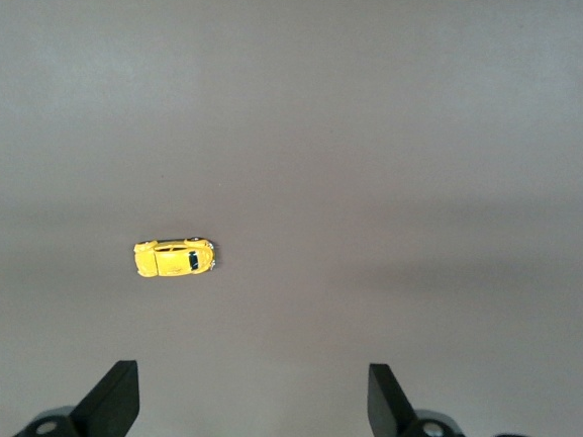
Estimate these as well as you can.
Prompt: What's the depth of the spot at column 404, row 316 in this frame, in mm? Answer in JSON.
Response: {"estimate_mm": 545}

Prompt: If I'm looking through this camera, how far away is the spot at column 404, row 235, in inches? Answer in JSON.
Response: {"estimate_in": 20.4}

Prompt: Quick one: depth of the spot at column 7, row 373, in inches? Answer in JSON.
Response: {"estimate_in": 23.0}

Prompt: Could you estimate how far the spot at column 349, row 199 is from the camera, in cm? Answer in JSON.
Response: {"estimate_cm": 50.9}

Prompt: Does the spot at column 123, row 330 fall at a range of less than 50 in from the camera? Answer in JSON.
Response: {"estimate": true}

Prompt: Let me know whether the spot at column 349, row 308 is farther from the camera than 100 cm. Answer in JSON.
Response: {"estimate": false}

